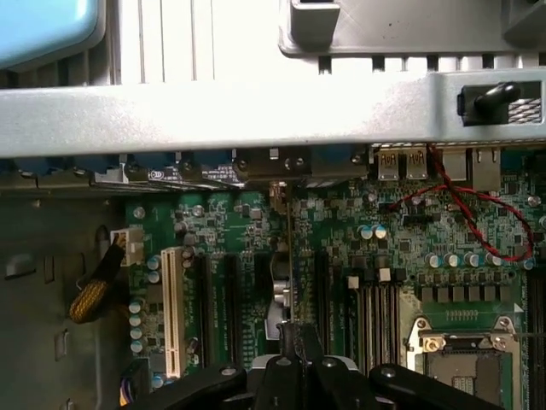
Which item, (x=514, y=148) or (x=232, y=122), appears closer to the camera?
(x=232, y=122)

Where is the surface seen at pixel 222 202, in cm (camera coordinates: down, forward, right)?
(-0.5, 23.4, -3.5)

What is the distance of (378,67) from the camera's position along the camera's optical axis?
0.249 m

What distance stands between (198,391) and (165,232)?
16.0cm

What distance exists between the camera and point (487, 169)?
0.647 ft

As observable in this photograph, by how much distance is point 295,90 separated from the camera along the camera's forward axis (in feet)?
0.263

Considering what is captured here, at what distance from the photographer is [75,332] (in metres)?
0.190

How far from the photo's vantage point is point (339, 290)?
23.2 cm

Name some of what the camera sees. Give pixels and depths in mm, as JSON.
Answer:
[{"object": "motherboard", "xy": [409, 257], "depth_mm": 230}]

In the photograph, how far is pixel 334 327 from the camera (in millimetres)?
233

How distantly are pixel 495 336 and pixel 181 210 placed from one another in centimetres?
23.1

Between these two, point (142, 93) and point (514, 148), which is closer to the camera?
point (142, 93)

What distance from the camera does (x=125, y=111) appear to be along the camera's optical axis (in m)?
0.081

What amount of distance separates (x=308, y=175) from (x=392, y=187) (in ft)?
0.412

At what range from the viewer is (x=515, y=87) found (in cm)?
6.9

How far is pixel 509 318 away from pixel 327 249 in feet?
0.438

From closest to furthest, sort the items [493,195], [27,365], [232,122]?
[232,122] → [27,365] → [493,195]

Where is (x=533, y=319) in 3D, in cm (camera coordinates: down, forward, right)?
(7.5, 22.6, 17.8)
